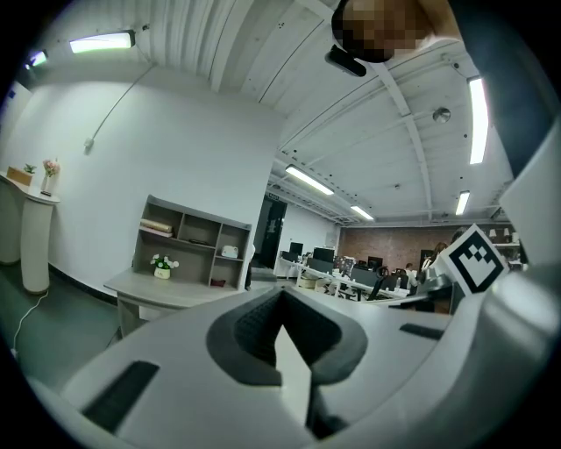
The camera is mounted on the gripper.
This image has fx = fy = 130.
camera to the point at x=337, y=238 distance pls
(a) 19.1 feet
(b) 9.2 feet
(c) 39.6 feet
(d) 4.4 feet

(a) 19.1 feet

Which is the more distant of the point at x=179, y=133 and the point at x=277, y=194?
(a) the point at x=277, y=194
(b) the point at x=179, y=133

(a) the point at x=277, y=194

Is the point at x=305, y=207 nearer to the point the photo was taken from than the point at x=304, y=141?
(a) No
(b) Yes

(a) No

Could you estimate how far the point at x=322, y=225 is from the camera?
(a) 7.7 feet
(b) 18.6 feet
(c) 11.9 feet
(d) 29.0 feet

(b) 18.6 feet

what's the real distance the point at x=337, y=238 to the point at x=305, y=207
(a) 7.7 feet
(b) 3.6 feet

(a) 7.7 feet

